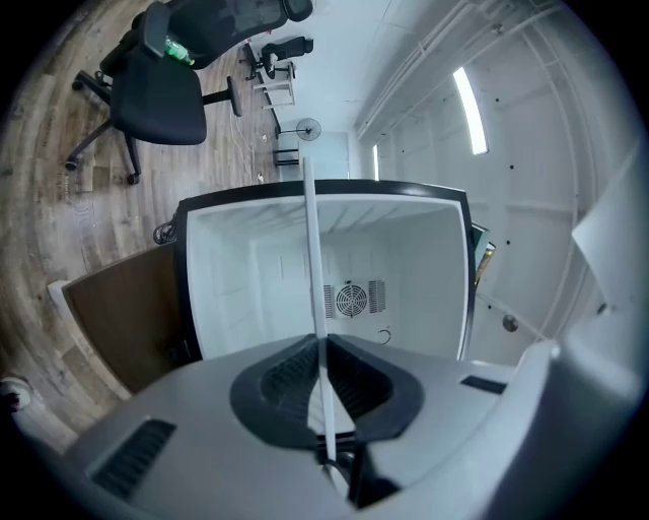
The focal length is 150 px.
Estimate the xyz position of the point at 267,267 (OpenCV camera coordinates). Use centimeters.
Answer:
(-14.4, 2.0, 37.0)

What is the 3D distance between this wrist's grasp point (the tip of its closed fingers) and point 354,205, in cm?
15.4

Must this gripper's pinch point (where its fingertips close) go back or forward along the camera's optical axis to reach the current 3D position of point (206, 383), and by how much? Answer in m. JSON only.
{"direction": "back", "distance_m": 0.065}

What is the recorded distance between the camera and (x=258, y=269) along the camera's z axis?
0.366 m

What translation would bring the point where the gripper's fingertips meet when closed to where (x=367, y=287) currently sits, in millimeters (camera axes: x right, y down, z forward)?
(105, 21, 278)

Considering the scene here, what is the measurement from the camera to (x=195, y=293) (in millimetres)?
171

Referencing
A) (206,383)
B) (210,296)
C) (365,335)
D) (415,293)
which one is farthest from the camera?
(365,335)

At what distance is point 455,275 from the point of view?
0.682 feet

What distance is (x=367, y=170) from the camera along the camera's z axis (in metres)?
4.529

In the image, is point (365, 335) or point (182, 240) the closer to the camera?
point (182, 240)

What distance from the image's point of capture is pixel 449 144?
2037 millimetres

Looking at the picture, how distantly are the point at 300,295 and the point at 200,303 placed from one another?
23.2 centimetres

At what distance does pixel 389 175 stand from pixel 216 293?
5.502 meters

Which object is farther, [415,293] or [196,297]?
[415,293]

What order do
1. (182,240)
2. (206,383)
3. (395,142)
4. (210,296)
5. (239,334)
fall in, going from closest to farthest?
(206,383)
(182,240)
(210,296)
(239,334)
(395,142)

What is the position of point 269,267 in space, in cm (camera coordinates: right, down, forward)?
(-13.9, 2.0, 37.1)

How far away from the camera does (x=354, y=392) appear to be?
7.2cm

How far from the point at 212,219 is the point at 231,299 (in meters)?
0.150

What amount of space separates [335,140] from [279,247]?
216.35 inches

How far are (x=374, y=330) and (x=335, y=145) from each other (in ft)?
18.071

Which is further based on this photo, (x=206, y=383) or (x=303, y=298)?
(x=303, y=298)

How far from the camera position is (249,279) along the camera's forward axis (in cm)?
34.1

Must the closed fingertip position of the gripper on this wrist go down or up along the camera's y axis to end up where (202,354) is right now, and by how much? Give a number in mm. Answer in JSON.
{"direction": "down", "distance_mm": 83}

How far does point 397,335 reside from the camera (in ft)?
1.268

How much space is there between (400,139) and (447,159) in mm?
1934

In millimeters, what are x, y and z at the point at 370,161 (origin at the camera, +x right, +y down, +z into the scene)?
(1542, -3266, 4503)

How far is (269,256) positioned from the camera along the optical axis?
37.1 centimetres
